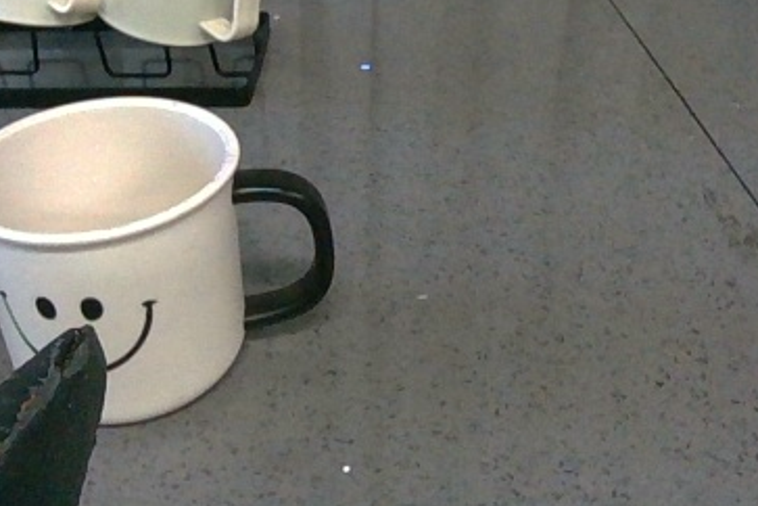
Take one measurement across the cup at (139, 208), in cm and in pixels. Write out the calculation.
True size ≈ 11.8 cm
Edges: (98, 99), (208, 388)
Size in pixels = √((208 - 98)² + (388 - 99)²) = 309 px
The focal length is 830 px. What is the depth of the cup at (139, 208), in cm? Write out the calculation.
Distance from the camera = focal length · true size / size in pixels = 830 · 11.8 / 309 = 31.7 cm
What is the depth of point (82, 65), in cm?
56.3
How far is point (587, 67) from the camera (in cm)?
55.7
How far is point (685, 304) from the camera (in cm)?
34.7
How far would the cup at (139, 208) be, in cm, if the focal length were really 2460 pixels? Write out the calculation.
Distance from the camera = focal length · true size / size in pixels = 2460 · 11.8 / 309 = 93.9 cm
